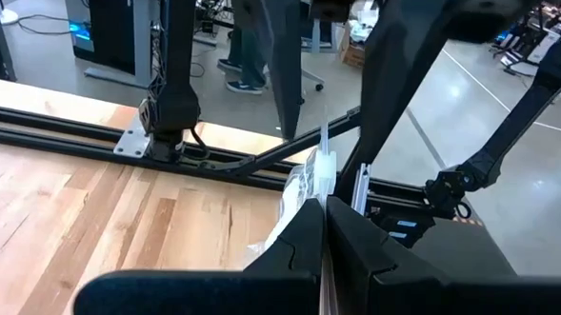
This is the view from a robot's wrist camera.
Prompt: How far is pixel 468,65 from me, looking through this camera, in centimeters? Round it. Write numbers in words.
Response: Four hundred seventy-two centimetres

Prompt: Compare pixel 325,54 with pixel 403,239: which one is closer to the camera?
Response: Pixel 403,239

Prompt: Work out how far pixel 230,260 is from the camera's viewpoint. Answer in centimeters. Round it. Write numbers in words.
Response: Forty-eight centimetres

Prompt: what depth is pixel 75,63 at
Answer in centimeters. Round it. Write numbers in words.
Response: Two hundred ten centimetres

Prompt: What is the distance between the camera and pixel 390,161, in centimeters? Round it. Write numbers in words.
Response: Two hundred twenty-five centimetres

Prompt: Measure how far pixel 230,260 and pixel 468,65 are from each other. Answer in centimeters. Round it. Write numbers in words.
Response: Five hundred forty-six centimetres

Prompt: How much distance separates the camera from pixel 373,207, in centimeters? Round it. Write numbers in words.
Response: Sixty-six centimetres

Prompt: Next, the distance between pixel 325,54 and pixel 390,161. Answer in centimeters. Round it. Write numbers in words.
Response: One hundred seventy-seven centimetres

